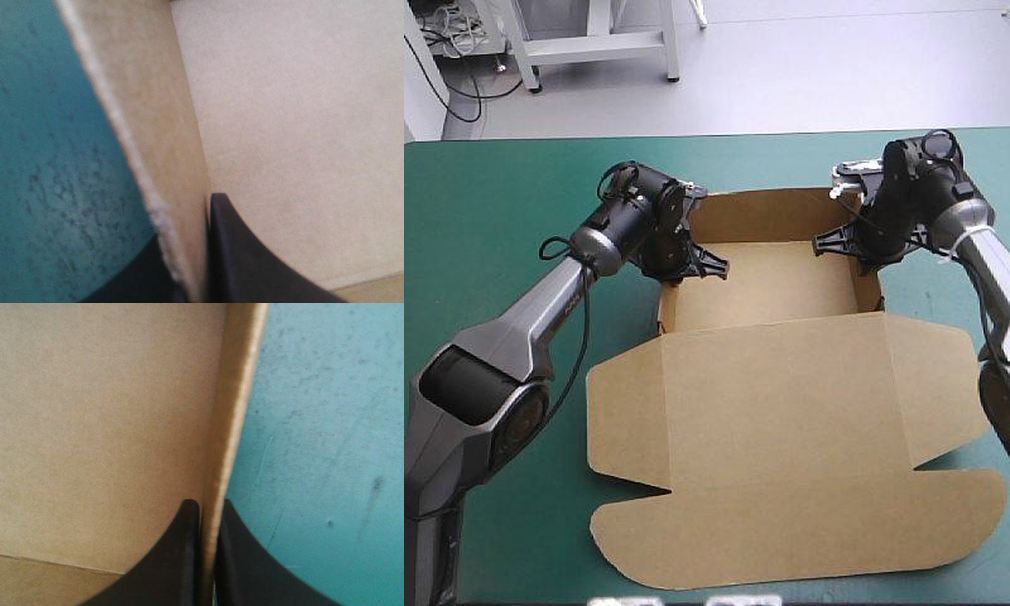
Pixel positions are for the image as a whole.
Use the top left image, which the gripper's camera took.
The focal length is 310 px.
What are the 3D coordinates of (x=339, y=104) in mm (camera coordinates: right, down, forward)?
(72, -17, 162)

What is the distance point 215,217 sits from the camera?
97mm

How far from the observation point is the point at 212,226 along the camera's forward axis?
0.100m

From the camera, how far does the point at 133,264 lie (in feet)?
0.241

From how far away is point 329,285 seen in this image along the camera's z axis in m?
0.177

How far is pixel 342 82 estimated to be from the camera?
6.31 inches

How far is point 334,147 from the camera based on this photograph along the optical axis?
0.165m

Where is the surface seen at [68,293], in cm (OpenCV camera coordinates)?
(-7.6, 9.1, 18.3)

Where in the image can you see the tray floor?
(296, 126)

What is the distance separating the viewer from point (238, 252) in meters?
0.078

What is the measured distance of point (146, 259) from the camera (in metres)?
0.076

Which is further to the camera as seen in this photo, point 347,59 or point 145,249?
point 347,59

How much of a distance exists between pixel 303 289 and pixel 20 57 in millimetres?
167

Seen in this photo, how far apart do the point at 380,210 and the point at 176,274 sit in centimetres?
14.4

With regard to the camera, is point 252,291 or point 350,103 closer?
point 252,291

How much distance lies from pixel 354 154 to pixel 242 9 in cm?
9.5

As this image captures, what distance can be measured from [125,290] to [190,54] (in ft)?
0.405

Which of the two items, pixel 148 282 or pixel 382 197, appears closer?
pixel 148 282
